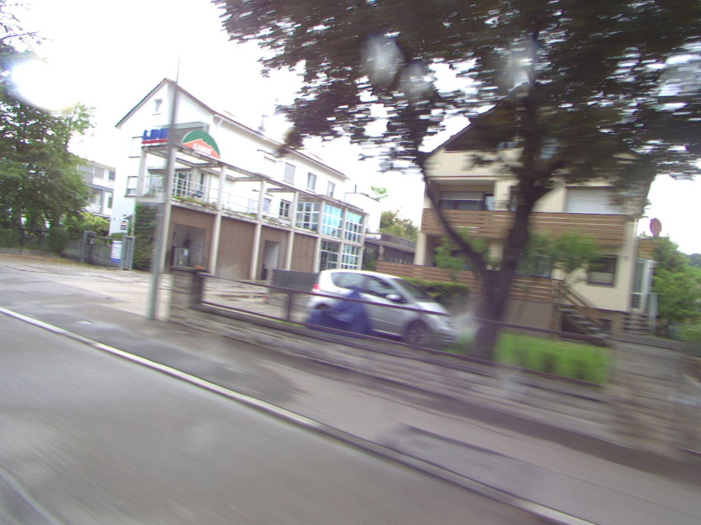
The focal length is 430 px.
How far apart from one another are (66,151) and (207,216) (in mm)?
8919

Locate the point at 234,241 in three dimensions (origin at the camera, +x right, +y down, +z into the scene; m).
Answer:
(-7.08, -1.22, 26.67)

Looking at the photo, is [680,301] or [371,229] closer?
[680,301]

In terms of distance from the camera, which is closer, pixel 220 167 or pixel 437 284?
pixel 437 284

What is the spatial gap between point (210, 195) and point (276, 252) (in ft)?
18.5

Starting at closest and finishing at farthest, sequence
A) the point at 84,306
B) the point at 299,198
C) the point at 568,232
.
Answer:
the point at 84,306 → the point at 568,232 → the point at 299,198

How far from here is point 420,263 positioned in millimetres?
21163

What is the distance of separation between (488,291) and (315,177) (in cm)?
3112

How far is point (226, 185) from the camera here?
95.3 ft

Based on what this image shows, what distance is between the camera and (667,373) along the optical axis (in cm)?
433

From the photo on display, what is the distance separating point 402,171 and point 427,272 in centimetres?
1449

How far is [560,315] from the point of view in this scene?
15.0m

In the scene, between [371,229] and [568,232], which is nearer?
[568,232]

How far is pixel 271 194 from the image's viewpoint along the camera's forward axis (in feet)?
108

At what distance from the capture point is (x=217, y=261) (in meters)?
25.7

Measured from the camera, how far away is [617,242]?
53.6 ft

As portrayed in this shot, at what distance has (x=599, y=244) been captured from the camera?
17085 mm

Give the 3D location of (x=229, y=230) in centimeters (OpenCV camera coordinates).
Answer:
(-728, -184, 2631)

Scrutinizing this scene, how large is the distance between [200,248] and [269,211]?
297 inches

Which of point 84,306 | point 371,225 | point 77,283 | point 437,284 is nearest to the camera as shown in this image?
point 84,306

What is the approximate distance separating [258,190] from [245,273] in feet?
22.5

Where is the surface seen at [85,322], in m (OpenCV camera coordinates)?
(-4.80, 1.06, 7.91)

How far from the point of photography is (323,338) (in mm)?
6713
